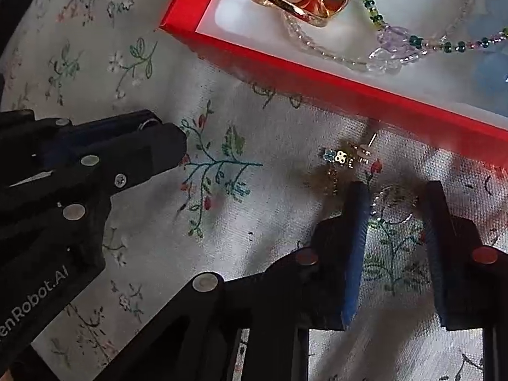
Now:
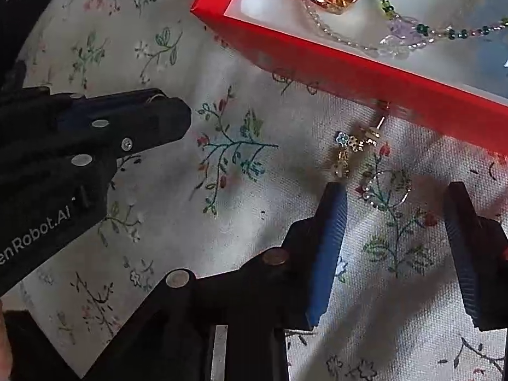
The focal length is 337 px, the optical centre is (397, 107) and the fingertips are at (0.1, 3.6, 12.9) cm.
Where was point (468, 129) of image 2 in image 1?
[464, 146]
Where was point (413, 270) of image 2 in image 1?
[409, 288]
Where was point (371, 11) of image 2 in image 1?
[358, 20]
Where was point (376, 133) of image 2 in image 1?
[367, 151]
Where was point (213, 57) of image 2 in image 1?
[190, 70]
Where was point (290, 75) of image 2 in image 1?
[271, 88]
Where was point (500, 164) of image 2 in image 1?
[496, 178]
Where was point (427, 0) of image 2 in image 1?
[420, 8]
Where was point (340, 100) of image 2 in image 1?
[326, 114]
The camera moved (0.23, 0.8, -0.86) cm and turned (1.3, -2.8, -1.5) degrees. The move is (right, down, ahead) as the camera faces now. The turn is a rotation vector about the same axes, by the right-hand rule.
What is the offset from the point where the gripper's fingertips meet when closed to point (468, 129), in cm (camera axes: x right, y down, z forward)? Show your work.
In image 1: (464, 146)
Lens distortion: small
Without the rotation = (464, 146) rotated by (-1.3, 2.8, 1.5) degrees = (480, 156)
Parallax in y = 156 − 129 = 27 px
Pixels from centre = 156 − 107 = 49 px
Depth = (focal length × move down − pixels from centre × move ahead) / parallax = (337 × 0.8 − 49 × (-0.86)) / 27 = (269.6 − (-42.14)) / 27 = 311.74 / 27 = 11.5 cm
Right of the camera = (x − centre x) × depth / focal length = (468 − 397) × 11.5 / 337 = 2.4 cm
Down from the camera = (y − centre y) × depth / focal length = (129 − 107) × 11.5 / 337 = 0.8 cm
From the fingertips = (right, down, depth) − fingertips = (2.4, 0.8, 11.5) − (0.1, 3.6, 12.9) = (2.3, -2.8, -1.4) cm
Between the fingers? no
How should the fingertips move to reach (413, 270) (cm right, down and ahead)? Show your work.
In image 1: (409, 288)
Lens distortion: too large to triangulate
Depth ≈ 12.0 cm
Right of the camera ≈ 0.6 cm
Down from the camera ≈ 6.4 cm
From the fingertips = (right, down, depth) − fingertips = (0.6, 6.4, 12.0) − (0.1, 3.6, 12.9) = (0.5, 2.8, -0.9) cm
Between the fingers? no
